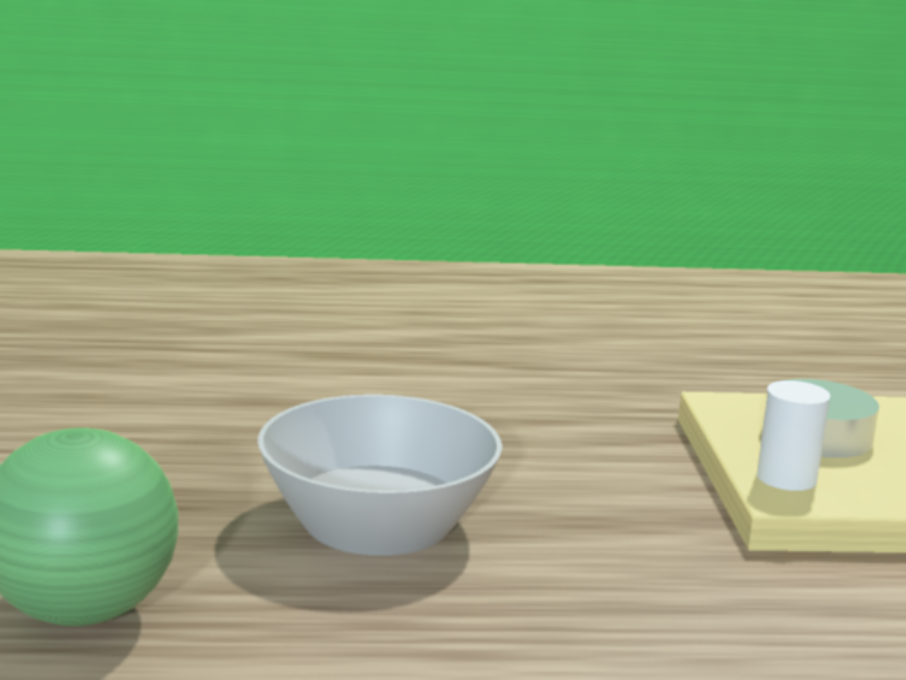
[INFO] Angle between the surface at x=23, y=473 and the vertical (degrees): 53
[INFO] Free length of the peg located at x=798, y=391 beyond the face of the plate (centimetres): 2.2
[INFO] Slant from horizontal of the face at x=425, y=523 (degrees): 61
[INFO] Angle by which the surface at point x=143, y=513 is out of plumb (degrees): 26
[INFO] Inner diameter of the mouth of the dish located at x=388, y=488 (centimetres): 5.3
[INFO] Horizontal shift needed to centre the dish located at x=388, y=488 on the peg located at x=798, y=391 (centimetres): 9.9
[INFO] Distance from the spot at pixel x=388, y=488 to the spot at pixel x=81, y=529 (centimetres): 9.1
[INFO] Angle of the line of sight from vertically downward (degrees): 71
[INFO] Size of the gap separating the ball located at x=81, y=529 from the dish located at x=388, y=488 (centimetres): 2.6
